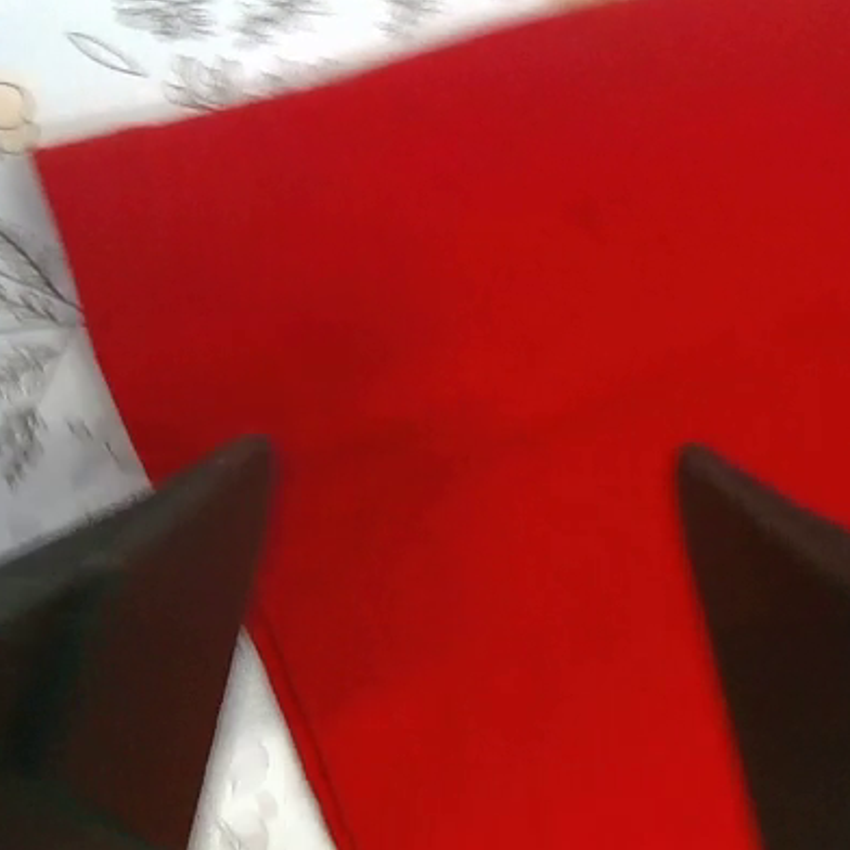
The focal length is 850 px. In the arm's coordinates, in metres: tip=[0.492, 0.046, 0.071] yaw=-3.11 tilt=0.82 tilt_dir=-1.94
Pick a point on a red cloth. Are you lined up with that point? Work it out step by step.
Red cloth: pixel (831, 217)
Where the gripper would land if lowered vertically: (384, 403)
Offset right in the picture ≈ 0.129 m
Offset up in the picture ≈ 0.044 m
Picture right, in the arm's axes = (cos(yaw), sin(yaw)) = (cos(-3.11), sin(-3.11)) = (-1.000, -0.032)
Picture up, in the arm's axes = (-sin(yaw), cos(yaw)) = (0.032, -1.000)
Move = offset right × picture right + offset up × picture up = 0.129 × (-1.000, -0.032) + 0.044 × (0.032, -1.000) = (-0.128, -0.048) m
New position = tip + move = (0.492, 0.046) + (-0.128, -0.048) = (0.364, -0.002) m
Length of the move = √((-0.128)² + (-0.048)²) = 0.137 m
Lined up (within 0.02 m)? 0.137 ≥ 0.02, so no
